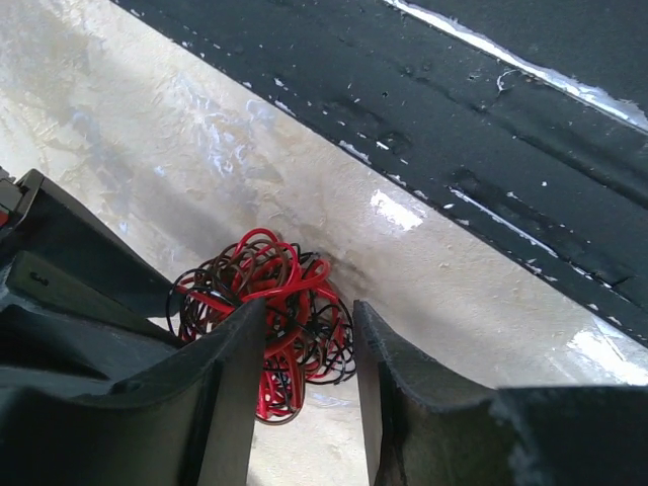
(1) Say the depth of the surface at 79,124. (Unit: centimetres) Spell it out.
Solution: Twenty-seven centimetres.
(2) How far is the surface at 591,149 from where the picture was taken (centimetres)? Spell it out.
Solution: Fourteen centimetres.
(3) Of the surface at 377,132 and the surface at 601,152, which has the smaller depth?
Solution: The surface at 601,152.
